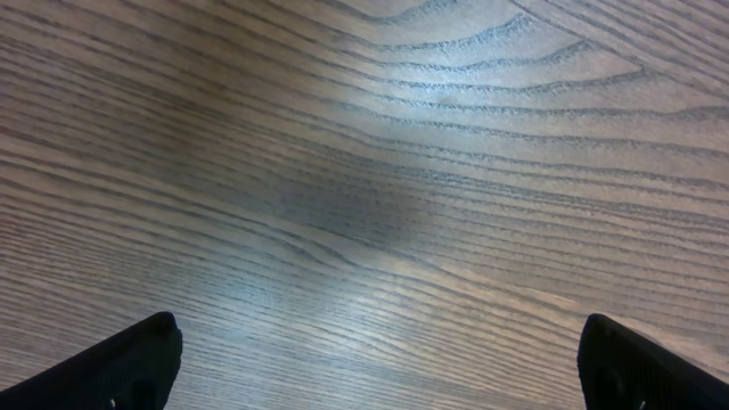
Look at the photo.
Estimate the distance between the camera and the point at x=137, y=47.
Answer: ~5.9 inches.
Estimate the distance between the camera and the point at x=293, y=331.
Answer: ~7.9 inches.
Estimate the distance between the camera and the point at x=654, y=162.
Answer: ~7.2 inches.
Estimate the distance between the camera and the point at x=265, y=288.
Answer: ~7.5 inches.
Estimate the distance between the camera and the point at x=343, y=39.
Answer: ~6.1 inches.
